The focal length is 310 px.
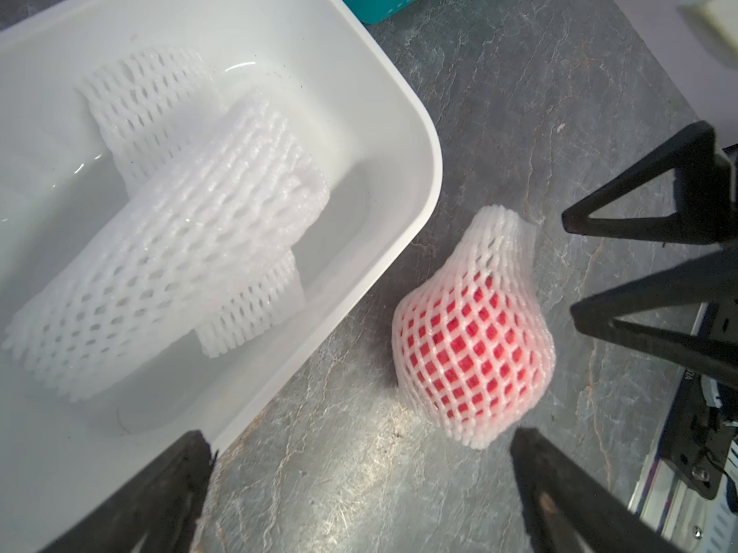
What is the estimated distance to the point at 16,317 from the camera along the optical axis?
119mm

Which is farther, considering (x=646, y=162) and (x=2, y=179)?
(x=646, y=162)

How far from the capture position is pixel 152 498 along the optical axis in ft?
0.23

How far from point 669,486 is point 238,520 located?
0.36m

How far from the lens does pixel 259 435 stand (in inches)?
7.23

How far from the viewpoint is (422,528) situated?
21.2 cm

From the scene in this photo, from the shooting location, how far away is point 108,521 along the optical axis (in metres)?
0.06

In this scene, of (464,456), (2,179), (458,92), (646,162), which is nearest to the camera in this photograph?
(2,179)

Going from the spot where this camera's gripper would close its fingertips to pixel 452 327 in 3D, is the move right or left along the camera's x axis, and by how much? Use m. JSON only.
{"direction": "right", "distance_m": 0.047}

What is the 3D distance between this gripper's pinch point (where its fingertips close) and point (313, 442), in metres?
0.11

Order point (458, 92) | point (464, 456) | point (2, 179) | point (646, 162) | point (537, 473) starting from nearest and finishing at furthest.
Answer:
1. point (537, 473)
2. point (2, 179)
3. point (646, 162)
4. point (464, 456)
5. point (458, 92)

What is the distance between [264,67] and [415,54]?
0.413ft

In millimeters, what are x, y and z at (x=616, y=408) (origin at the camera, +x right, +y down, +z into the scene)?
(216, 108, 285)

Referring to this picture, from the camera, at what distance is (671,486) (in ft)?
0.96

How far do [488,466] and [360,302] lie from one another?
5.80 inches

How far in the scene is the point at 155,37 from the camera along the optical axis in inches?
5.82

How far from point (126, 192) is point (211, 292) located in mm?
102

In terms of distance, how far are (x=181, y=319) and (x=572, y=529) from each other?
0.14 metres

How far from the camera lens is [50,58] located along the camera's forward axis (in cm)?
12.2

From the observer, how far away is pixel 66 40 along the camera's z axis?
12.2cm

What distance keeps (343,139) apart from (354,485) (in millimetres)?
215

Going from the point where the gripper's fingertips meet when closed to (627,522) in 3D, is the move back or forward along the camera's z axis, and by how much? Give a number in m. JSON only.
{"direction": "back", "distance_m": 0.032}

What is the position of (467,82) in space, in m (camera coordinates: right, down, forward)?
(0.084, -0.156, 0.269)

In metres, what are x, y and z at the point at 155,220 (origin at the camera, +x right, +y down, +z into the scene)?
(-0.077, -0.019, 0.107)

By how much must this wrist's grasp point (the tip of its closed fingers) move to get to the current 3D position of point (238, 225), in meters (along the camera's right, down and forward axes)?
(-0.046, -0.068, 0.021)

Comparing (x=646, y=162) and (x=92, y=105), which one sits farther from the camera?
(x=646, y=162)

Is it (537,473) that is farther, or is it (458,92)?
(458,92)
